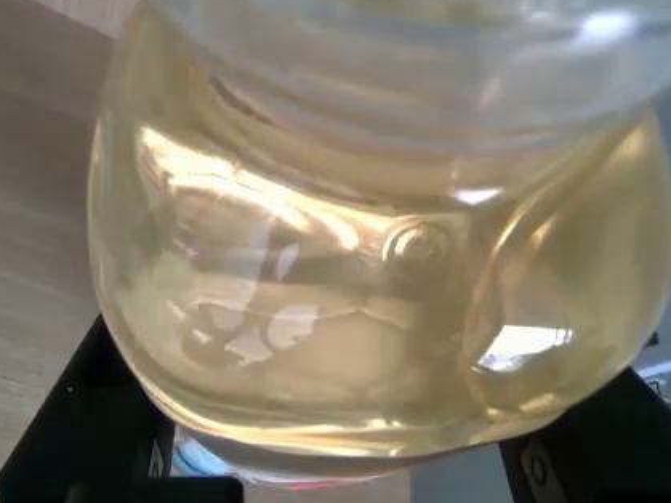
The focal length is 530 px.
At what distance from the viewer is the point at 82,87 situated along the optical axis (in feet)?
1.42

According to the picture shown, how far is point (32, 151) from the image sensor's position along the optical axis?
1.238 ft

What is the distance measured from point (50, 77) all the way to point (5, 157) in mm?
98

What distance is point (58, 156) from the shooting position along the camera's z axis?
0.39 metres

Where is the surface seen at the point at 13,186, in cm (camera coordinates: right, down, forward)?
(-24.0, -4.8, 35.6)

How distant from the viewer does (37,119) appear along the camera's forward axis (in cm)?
39.3

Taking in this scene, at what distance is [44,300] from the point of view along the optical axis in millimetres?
332

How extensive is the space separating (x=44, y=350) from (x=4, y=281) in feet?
0.18

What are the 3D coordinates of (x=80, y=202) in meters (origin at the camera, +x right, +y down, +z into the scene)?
(-0.199, -0.038, 0.380)

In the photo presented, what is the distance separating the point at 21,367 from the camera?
30.5 cm

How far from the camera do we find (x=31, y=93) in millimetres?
401

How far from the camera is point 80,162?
1.301 feet

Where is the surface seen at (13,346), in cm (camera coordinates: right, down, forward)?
(-20.8, 6.2, 30.8)

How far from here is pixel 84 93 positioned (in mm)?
431
